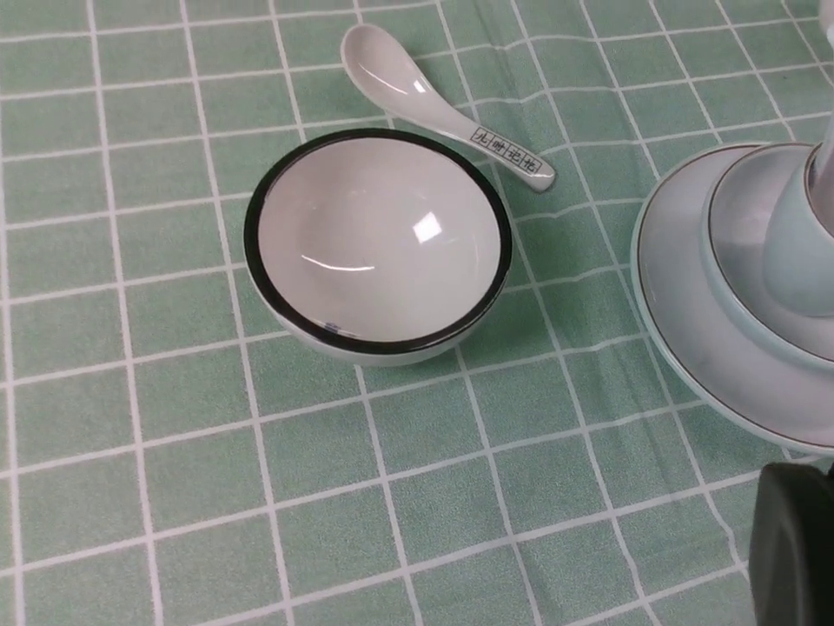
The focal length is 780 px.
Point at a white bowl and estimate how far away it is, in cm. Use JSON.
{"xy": [379, 233], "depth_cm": 36.6}
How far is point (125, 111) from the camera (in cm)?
40.4
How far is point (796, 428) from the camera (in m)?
0.373
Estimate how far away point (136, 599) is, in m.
0.307
